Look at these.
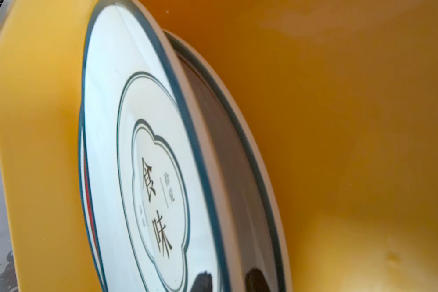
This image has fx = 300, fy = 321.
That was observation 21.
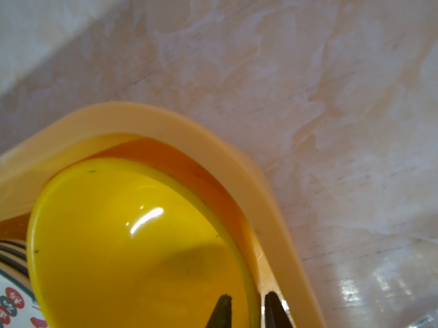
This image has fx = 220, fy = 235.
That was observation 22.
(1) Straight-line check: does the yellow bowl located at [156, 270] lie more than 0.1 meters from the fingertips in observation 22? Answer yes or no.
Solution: no
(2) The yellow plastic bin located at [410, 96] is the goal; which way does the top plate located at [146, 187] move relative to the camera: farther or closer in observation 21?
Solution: closer
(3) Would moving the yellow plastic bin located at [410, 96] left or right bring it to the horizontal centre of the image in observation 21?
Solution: left
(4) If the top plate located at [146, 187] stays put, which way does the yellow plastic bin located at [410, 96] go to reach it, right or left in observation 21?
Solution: left
